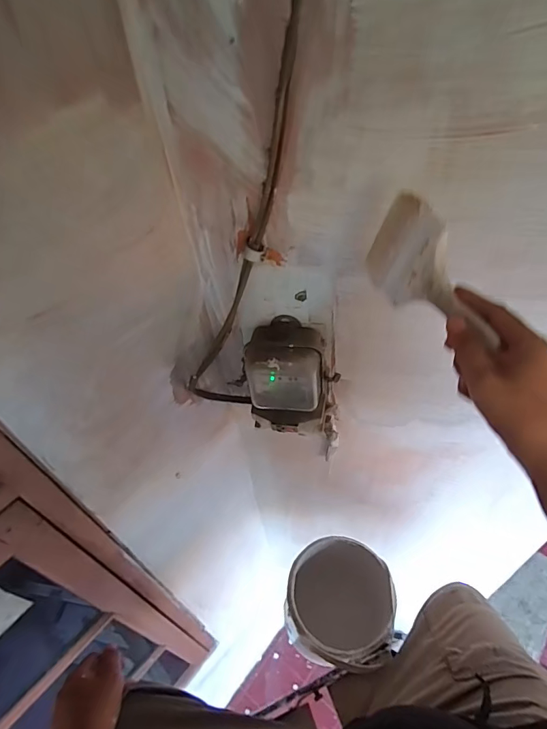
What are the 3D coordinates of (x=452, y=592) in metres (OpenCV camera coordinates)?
(0.330, 0.419, 0.739)

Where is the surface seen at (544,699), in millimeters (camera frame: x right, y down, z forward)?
(326, 403, 477)

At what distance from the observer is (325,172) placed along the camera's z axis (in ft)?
1.522

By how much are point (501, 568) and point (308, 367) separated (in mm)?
937

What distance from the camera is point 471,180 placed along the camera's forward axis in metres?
0.445

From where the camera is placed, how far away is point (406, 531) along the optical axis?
111.6cm

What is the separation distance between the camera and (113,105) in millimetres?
414

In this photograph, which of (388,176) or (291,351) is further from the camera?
(291,351)

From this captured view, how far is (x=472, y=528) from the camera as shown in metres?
1.091

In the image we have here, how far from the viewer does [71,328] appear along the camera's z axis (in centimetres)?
47.8

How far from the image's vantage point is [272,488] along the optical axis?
1075mm

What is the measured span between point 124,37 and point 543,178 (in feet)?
1.458

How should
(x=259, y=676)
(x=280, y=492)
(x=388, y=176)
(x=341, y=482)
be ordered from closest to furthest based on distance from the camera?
(x=388, y=176) < (x=341, y=482) < (x=280, y=492) < (x=259, y=676)

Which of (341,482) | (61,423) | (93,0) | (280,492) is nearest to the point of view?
(93,0)

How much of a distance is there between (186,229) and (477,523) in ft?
3.451

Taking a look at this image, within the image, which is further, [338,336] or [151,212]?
[338,336]

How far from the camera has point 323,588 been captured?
29.17 inches

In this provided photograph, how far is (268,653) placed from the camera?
2.009m

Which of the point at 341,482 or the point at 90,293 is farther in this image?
the point at 341,482

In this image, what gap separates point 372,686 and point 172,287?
616mm

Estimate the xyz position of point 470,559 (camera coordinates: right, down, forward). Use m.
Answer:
(0.534, 0.530, 1.090)

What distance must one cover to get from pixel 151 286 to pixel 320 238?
0.738 ft

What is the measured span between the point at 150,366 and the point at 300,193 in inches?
12.41
